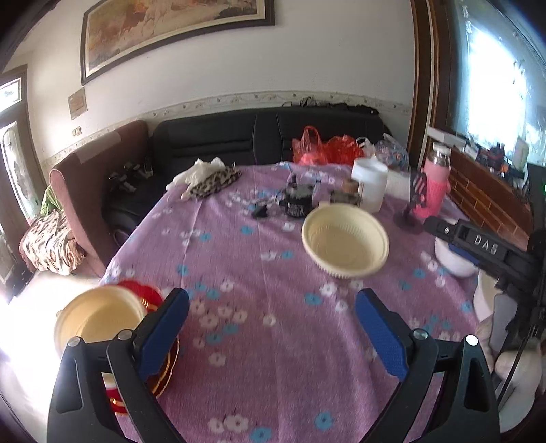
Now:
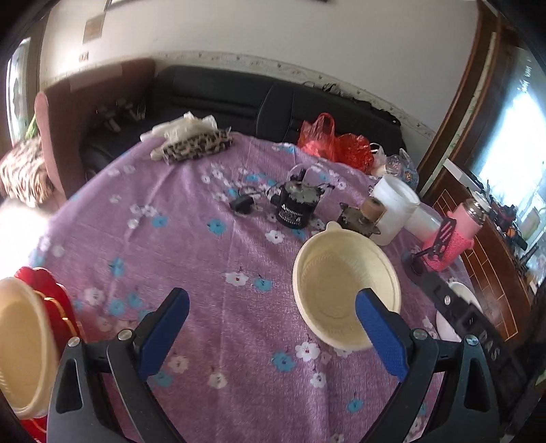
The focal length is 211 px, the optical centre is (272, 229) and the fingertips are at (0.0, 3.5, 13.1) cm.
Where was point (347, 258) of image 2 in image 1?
[340, 224]
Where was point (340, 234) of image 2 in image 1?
[329, 208]
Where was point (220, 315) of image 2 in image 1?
[262, 279]
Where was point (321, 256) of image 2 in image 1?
[321, 226]
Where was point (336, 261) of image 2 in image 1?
[333, 227]
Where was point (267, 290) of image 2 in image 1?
[291, 257]
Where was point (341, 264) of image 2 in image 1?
[338, 229]
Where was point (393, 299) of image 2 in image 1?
[383, 243]
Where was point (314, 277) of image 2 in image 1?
[322, 242]
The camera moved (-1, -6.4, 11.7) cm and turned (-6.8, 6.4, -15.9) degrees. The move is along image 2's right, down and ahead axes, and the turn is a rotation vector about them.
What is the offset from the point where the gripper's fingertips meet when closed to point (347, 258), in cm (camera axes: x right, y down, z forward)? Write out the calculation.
Match in image 1: (340, 224)
Lens distortion: small
With the camera's turn undone = (340, 224) rotated by (6.8, -6.4, 15.9) degrees = (318, 215)
Disparity in y = 215 - 258 = -43 px
Pixels from centre = 215 - 229 = -14 px
Depth = (focal length * move down - pixels from centre * move ahead) / disparity = (211 * (-6.4) - (-14) * 11.7) / (-43) = (-1350.4 - (-163.8)) / (-43) = -1186.6 / (-43) = 27.6 cm
Right of the camera ~ 10.4 cm
Down from the camera ~ 4.0 cm
Offset = (right, down, depth) - fingertips = (10.4, 4.0, 27.6) - (0.0, 3.5, 13.1) = (10.4, 0.5, 14.5) cm
If I closed now, would that point be between the fingertips? no
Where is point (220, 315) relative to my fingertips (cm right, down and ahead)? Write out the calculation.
Match in image 1: (262, 279)
Lens distortion: too large to triangulate
Estimated depth ~ 20.7 cm
Right of the camera ~ -5.6 cm
Down from the camera ~ 9.1 cm
Offset = (right, down, depth) - fingertips = (-5.6, 9.1, 20.7) - (0.0, 3.5, 13.1) = (-5.6, 5.6, 7.6) cm
If I closed now, would that point be between the fingertips? no
